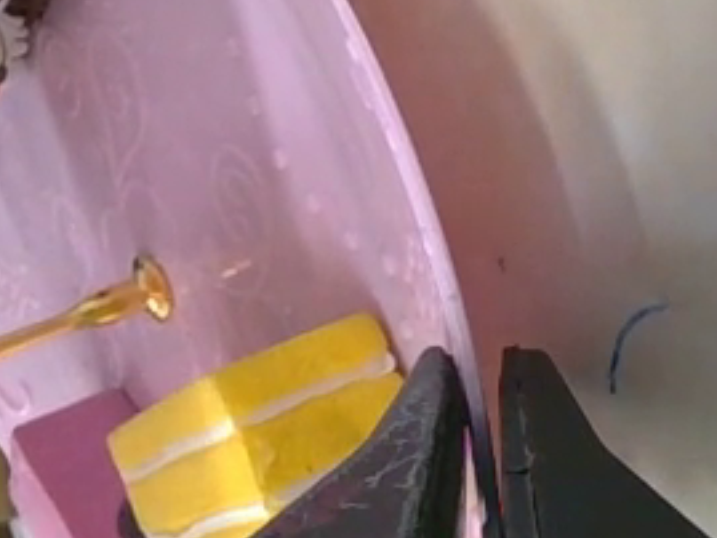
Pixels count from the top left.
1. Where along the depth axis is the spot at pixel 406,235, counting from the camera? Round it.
16 cm.
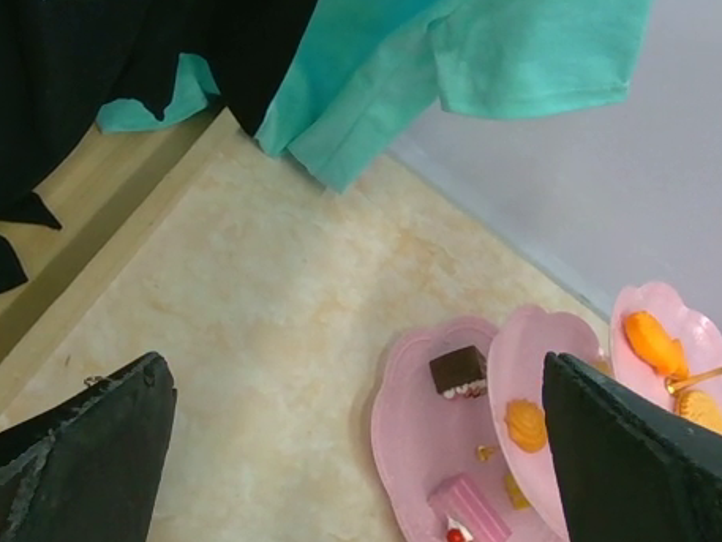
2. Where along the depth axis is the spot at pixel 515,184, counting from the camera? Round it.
77 cm.
